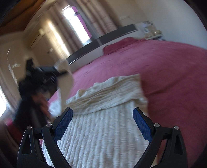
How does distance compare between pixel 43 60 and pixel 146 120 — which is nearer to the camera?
pixel 146 120

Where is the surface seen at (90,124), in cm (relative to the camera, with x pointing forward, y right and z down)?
(22.3, -3.6, 11.9)

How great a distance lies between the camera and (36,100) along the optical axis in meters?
0.125

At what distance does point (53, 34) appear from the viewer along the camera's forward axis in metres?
1.371

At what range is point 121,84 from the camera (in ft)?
0.959

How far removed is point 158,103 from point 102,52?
1.579 metres

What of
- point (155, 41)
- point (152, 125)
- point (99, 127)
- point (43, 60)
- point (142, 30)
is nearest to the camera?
point (152, 125)

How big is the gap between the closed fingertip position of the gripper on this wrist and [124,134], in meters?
0.087

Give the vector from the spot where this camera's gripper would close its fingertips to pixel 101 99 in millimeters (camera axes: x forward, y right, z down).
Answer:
(154, -5, 14)

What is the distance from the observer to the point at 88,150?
14.4cm

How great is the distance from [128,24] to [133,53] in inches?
51.33

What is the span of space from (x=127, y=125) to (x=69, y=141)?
0.617 feet

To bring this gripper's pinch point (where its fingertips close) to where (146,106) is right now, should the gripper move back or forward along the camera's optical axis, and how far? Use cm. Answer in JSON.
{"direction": "forward", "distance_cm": 4.8}

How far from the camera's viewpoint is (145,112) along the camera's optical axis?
162 millimetres

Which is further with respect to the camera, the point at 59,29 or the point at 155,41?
the point at 59,29

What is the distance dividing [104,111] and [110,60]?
67.4cm

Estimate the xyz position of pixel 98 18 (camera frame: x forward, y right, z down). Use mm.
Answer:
(1212, -84, -1440)

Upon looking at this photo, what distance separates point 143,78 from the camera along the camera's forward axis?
0.268 m

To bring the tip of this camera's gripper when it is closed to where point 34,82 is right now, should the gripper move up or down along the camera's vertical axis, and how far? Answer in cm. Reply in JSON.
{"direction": "up", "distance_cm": 4.5}

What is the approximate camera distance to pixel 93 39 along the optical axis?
1.480 m

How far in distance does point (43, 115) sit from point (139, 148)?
19.9cm

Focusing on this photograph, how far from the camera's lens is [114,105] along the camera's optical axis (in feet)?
0.769

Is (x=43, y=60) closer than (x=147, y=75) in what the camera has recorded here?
No

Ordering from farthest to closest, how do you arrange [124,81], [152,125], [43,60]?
1. [43,60]
2. [124,81]
3. [152,125]

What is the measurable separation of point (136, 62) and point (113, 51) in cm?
96.4

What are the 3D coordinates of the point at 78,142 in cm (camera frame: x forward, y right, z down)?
(17.7, -6.9, 16.3)

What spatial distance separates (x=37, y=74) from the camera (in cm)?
12.3
